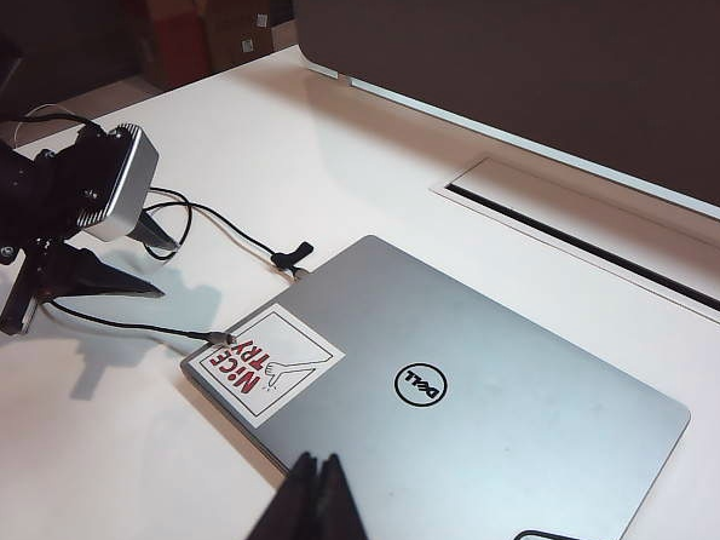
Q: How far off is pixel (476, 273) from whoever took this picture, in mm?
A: Roughly 549 mm from the viewpoint.
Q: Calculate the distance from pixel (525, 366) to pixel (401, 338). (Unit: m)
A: Straight line: 0.102 m.
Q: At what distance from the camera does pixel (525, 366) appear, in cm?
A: Estimated at 43.3 cm.
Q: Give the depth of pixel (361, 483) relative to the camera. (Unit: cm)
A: That's 36.8 cm.
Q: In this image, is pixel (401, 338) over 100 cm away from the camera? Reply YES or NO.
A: NO.
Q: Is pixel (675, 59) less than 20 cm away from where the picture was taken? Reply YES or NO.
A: NO.
